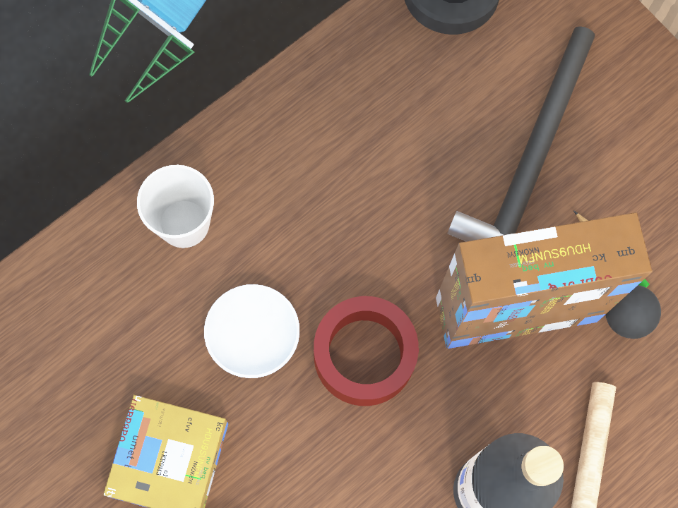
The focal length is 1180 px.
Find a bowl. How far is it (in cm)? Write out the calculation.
Pixel: (251, 331)
Edge pixels: (204, 331), (299, 331)
Span in pixels = 299 − 204 = 95 px
Real span ≈ 9.8 cm
Distance from the camera = focal length × real span ÷ span in pixels = 1180 × 9.8 ÷ 95 = 121.7 cm
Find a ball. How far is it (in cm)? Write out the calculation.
Pixel: (635, 314)
Edge pixels: (617, 333), (656, 297)
Span in pixels = √((656 − 617)² + (333 − 297)²) = 53 px
Real span ≈ 5.5 cm
Distance from the camera = focal length × real span ÷ span in pixels = 1180 × 5.5 ÷ 53 = 122.5 cm
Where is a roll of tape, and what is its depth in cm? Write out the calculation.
Pixel: (378, 315)
Edge pixels: (366, 296), (366, 405)
Span in pixels = 405 − 296 = 109 px
Real span ≈ 11.1 cm
Distance from the camera = focal length × real span ÷ span in pixels = 1180 × 11.1 ÷ 109 = 120.2 cm
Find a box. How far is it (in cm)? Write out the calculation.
Pixel: (166, 456)
Edge pixels: (118, 444), (214, 471)
Span in pixels = √((214 − 118)² + (471 − 444)²) = 100 px
Real span ≈ 9.9 cm
Distance from the camera = focal length × real span ÷ span in pixels = 1180 × 9.9 ÷ 100 = 116.8 cm
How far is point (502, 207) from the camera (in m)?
1.267
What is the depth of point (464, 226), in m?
1.253
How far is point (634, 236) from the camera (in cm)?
105.2
